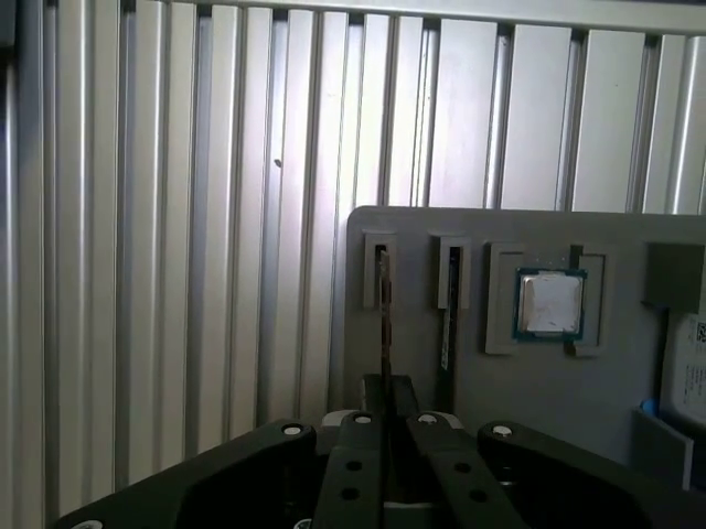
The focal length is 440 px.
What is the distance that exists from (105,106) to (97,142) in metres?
0.020

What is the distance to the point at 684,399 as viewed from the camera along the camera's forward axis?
0.707ft

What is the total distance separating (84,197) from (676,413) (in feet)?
1.084

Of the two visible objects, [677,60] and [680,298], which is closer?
[680,298]

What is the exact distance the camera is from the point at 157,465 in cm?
24.8

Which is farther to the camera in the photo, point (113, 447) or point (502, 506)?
point (113, 447)

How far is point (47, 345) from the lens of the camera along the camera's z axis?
9.51 inches

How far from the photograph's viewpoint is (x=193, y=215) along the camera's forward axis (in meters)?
0.235

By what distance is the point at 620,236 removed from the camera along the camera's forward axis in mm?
229

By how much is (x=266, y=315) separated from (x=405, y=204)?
0.097 m

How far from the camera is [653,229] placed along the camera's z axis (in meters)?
0.229

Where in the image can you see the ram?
(385,320)

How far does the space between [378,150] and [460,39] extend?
0.072 metres

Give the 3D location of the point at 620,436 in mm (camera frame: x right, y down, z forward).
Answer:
(148, 93, 240)

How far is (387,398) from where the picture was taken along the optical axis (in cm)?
14.7

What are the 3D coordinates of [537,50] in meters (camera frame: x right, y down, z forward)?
(0.097, -0.116, 0.228)

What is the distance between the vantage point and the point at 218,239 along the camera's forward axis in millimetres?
236

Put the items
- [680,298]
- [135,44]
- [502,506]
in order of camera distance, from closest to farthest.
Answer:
[502,506] → [680,298] → [135,44]
